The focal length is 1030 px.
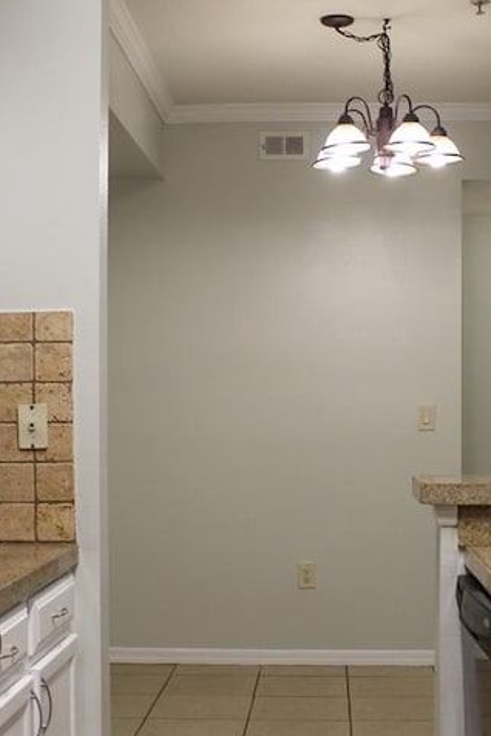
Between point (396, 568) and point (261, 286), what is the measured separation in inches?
58.3

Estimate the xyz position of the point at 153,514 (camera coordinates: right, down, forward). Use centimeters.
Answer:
(-44, 70, 490)

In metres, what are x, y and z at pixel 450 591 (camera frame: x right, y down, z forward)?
(0.51, 0.56, 2.50)

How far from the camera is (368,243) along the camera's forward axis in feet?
15.9

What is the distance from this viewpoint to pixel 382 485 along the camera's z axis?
15.8ft

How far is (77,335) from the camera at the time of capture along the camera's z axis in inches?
105

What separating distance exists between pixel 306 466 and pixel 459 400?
2.58 feet

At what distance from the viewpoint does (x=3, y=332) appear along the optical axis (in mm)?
2685

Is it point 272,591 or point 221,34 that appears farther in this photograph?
point 272,591

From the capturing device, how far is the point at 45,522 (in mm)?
2649

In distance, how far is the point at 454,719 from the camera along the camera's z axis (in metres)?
2.47

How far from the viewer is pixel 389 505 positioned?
4.80 meters

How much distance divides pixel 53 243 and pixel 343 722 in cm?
226

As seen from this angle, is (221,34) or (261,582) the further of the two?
(261,582)

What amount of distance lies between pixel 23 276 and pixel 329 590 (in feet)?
8.72

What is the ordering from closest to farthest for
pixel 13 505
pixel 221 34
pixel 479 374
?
pixel 13 505 < pixel 221 34 < pixel 479 374

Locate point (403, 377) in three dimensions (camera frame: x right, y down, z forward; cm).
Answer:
(75, 5, 481)

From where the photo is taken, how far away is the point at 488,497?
2.47 m

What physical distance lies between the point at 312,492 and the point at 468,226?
1.97m

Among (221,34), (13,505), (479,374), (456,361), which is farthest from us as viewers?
(479,374)

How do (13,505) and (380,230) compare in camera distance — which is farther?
(380,230)

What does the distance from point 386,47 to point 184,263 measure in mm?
1428

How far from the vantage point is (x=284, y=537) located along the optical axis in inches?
190
